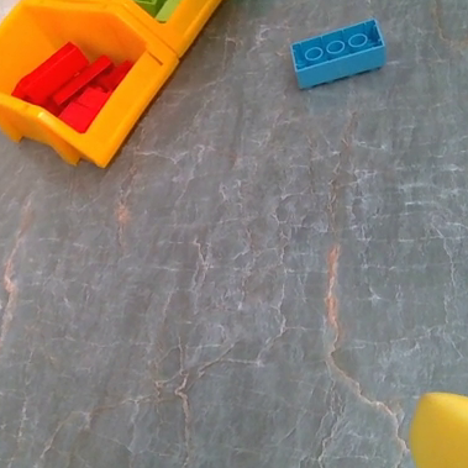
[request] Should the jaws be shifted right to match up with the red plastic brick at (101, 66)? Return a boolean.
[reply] false
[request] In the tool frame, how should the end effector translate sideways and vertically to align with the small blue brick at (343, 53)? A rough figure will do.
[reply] right by 13 cm; up by 4 cm
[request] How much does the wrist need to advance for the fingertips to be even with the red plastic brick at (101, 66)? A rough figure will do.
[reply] 40 cm
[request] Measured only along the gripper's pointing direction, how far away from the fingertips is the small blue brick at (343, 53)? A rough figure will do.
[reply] 32 cm
